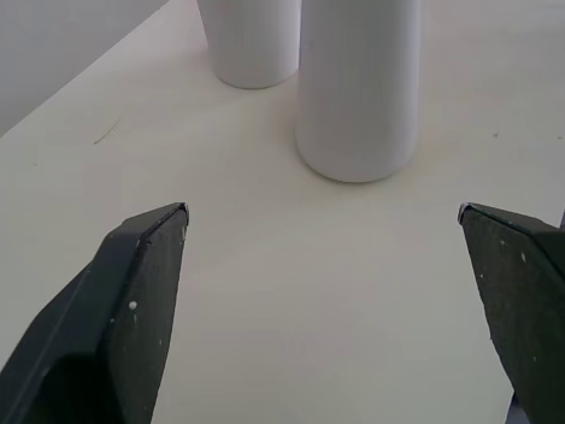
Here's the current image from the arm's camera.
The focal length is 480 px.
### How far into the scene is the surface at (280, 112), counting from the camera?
Somewhere near 35.0 cm.

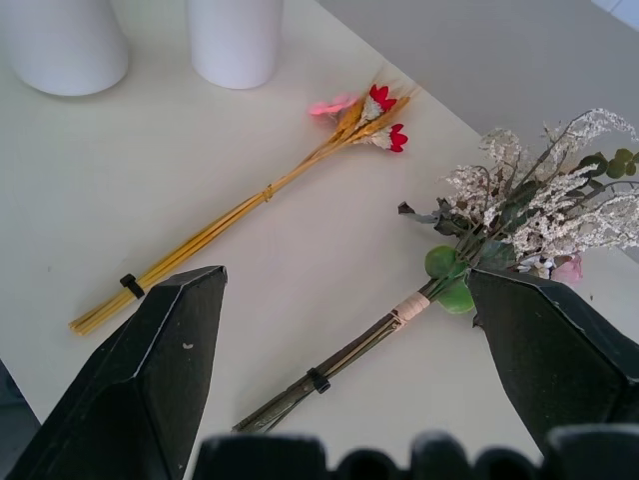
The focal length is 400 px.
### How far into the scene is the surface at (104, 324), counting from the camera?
Somewhere near 23.2 cm.

